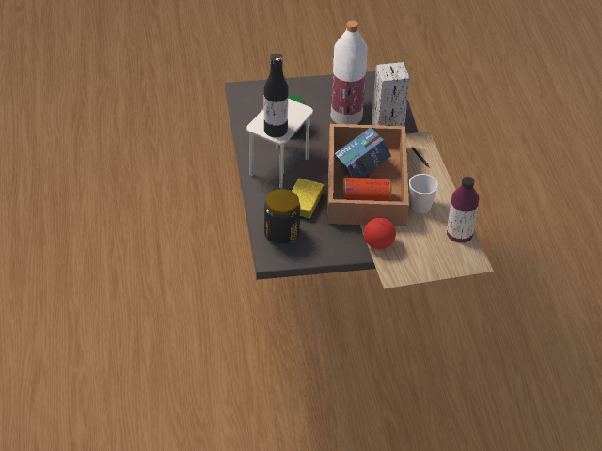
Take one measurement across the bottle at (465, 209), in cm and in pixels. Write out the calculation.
Real span ≈ 6.2 cm
Edges: (451, 207), (476, 211)
Span in pixels = √((476 − 451)² + (211 − 207)²) = 25 px
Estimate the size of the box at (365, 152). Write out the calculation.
Real span ≈ 13.1 cm
Edges: (343, 169), (383, 139)
Span in pixels = √((383 − 343)² + (169 − 139)²) = 50 px
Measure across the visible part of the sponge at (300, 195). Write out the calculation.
Real span ≈ 7.8 cm
Edges: (291, 191), (317, 204)
Span in pixels = √((317 − 291)² + (204 − 191)²) = 29 px
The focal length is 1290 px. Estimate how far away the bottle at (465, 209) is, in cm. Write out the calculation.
Distance from the camera = focal length × real span / span in pixels = 1290 × 6.2 / 25 = 319.9 cm
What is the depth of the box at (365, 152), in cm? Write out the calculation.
Distance from the camera = focal length × real span / span in pixels = 1290 × 13.1 / 50 = 338.0 cm
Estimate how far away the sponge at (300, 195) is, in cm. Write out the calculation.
Distance from the camera = focal length × real span / span in pixels = 1290 × 7.8 / 29 = 347.0 cm
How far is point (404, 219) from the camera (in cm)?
324.4
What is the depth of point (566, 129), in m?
4.98
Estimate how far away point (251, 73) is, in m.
5.17
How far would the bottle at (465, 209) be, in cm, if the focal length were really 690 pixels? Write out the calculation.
Distance from the camera = focal length × real span / span in pixels = 690 × 6.2 / 25 = 171.1 cm
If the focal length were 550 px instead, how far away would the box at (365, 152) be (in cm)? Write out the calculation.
Distance from the camera = focal length × real span / span in pixels = 550 × 13.1 / 50 = 144.1 cm
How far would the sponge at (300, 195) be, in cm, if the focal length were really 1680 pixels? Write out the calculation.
Distance from the camera = focal length × real span / span in pixels = 1680 × 7.8 / 29 = 451.9 cm
